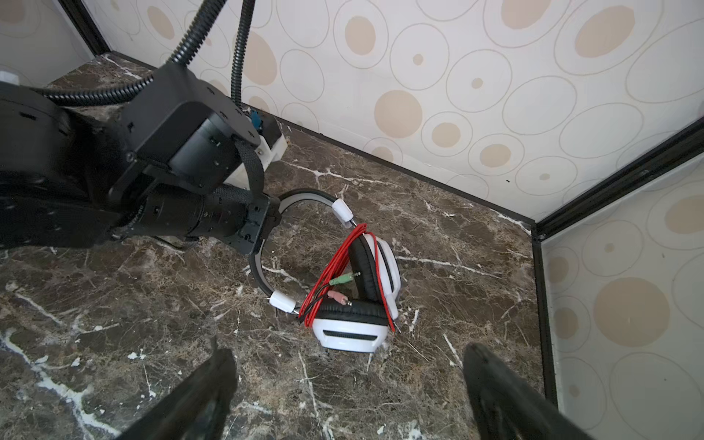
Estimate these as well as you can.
Which sits closer to the camera, the spot at pixel 233,111 or the white headphones seen at 354,331, in this frame?
spot at pixel 233,111
Is the spot at pixel 348,344 nearer to the point the photo was taken from than the spot at pixel 327,134? (yes/no)
yes
Any idea how far the spot at pixel 105,420 is from the white headphones seen at 354,331, in inches?
12.6
From where this photo was taken, how far away is the spot at pixel 105,420, in inches?
11.7
